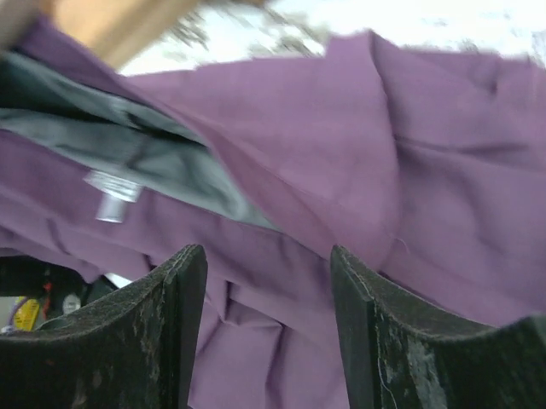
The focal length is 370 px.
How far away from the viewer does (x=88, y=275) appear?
0.433 meters

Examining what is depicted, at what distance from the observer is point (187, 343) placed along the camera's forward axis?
0.386ft

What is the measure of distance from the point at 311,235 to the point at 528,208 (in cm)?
14.7

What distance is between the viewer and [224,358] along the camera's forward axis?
1.065ft

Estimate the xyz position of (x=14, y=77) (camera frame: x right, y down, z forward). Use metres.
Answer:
(-0.139, -0.069, 0.200)

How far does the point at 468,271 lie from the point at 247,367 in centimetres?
19.2

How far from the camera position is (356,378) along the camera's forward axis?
0.096m

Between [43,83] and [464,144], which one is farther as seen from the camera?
[464,144]

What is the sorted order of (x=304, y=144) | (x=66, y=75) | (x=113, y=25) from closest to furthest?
1. (x=66, y=75)
2. (x=304, y=144)
3. (x=113, y=25)

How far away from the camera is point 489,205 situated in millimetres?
243

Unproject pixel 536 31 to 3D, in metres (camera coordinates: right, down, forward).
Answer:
(0.182, -0.119, 0.249)

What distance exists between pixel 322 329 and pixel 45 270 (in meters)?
0.381

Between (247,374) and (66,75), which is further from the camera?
(247,374)

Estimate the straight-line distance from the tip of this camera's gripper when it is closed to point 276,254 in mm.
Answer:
78

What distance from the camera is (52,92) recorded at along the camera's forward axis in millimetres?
205

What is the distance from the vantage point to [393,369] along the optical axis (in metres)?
0.064

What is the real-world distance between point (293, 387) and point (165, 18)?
0.418 m

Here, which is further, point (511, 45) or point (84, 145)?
point (511, 45)

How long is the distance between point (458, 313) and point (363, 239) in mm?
95

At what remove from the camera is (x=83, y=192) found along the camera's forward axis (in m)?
0.207

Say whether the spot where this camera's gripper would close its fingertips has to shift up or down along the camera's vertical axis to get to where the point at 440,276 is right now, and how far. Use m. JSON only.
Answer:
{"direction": "down", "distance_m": 0.030}

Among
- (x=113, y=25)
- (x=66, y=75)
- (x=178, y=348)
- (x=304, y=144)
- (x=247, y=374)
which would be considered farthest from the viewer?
(x=113, y=25)

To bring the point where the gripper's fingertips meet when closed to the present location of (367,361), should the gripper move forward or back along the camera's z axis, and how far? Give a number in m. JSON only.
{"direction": "back", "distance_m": 0.065}

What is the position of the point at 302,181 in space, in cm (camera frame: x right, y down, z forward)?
(1.8, -1.4, 22.4)

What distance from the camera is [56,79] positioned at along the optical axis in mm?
196

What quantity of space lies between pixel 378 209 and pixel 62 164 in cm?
18.2

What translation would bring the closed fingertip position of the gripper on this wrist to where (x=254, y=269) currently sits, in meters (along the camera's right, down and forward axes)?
(-0.009, 0.020, 0.076)
